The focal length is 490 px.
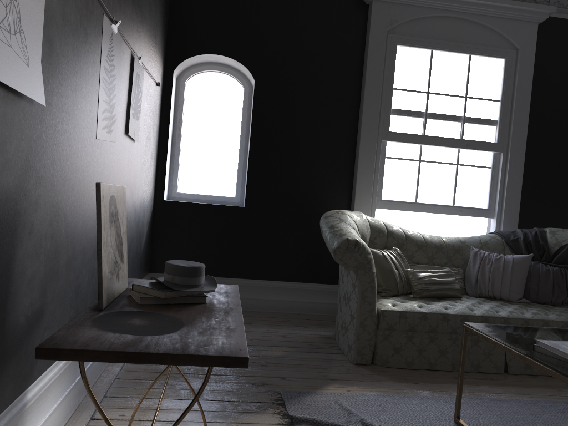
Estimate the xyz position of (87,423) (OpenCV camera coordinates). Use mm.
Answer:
(-957, 980, 2401)

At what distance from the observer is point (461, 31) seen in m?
5.24

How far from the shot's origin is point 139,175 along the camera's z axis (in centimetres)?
404

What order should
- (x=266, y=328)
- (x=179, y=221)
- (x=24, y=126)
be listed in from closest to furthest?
(x=24, y=126)
(x=266, y=328)
(x=179, y=221)

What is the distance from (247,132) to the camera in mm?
5407

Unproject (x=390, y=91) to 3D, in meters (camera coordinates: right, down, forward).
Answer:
(1.11, -1.37, 5.15)

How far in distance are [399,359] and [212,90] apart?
3.42 m

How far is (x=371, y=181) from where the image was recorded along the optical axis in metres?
5.14

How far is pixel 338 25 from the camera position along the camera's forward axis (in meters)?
5.17

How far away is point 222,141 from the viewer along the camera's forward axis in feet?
17.8

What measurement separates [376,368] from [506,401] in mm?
878

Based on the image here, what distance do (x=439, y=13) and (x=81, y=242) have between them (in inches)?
173

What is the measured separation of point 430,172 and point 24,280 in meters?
4.40

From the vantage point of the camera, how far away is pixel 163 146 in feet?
16.4

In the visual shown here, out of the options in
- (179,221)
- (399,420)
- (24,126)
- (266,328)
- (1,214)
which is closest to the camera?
(1,214)

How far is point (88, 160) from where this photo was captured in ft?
8.31

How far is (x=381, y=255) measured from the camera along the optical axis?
4.24m

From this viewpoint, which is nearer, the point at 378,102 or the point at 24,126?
the point at 24,126

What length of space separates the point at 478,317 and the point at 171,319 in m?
2.82

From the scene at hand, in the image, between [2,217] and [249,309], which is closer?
[2,217]

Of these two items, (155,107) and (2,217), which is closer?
(2,217)

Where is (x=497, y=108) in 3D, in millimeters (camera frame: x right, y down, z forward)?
(2318, -1240, 5332)

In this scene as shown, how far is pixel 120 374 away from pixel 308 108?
327 cm
